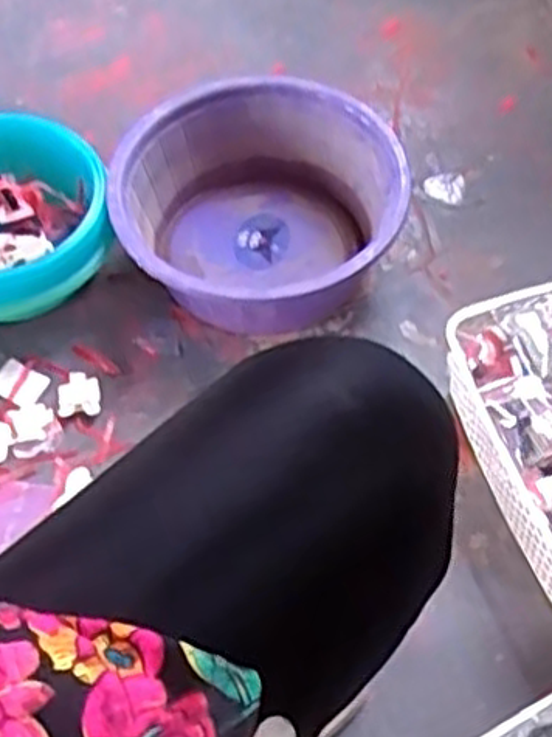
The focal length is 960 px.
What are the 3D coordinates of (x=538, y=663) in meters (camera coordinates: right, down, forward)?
(0.222, 0.249, 0.788)

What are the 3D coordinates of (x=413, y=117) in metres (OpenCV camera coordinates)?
(0.164, -0.296, 1.179)

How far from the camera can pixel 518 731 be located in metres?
0.667

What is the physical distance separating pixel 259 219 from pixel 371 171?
132mm

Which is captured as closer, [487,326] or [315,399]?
[315,399]

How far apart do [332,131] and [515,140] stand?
0.226 metres

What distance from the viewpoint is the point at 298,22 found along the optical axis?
4.328 feet

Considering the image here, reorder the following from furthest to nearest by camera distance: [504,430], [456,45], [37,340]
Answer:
[456,45]
[37,340]
[504,430]

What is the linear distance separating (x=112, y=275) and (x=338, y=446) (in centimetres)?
64.2

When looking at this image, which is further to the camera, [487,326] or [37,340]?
[37,340]

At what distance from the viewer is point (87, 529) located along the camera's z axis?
42.1 centimetres

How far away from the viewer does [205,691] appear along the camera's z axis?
33.6 cm

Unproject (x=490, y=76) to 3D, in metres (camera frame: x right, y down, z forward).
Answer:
(0.257, -0.345, 1.187)

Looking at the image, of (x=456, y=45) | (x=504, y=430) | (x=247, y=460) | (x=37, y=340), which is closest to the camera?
(x=247, y=460)

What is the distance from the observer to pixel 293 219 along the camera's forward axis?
1.069 m

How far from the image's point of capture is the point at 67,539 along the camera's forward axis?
419 mm

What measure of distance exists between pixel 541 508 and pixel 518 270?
342 millimetres

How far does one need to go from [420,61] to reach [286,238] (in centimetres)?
32.6

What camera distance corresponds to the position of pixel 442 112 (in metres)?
1.176

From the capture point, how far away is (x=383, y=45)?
123.2cm

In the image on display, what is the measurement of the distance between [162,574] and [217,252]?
2.173 ft

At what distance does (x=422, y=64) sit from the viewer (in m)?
1.219
